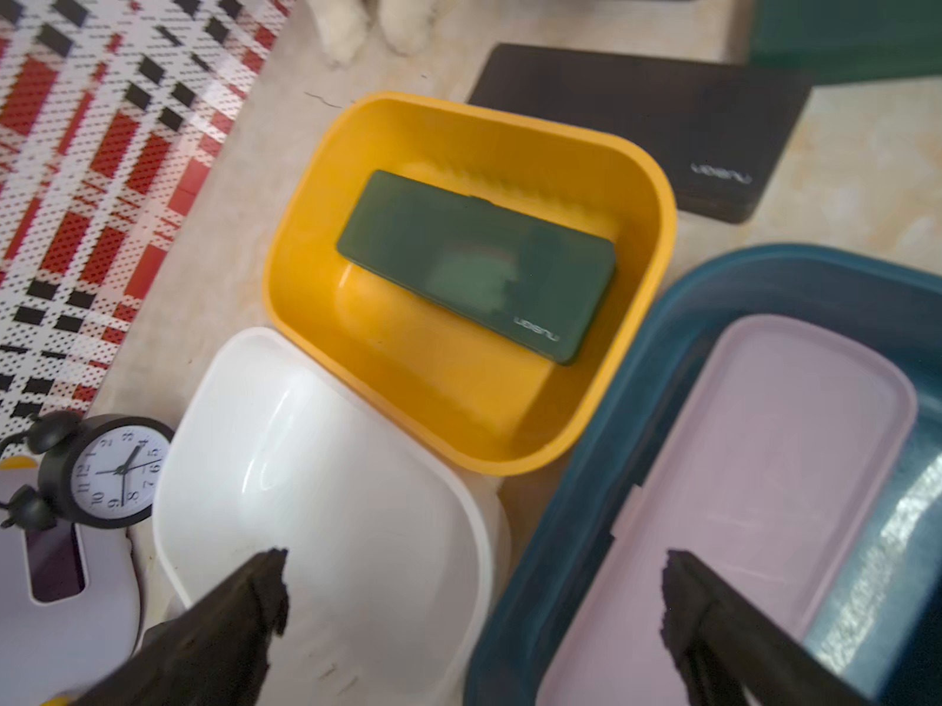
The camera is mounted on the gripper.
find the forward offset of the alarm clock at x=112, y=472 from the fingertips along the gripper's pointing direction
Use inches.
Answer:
7.4
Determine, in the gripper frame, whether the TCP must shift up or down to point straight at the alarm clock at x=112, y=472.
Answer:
down
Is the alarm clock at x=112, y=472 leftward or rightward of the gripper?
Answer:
left
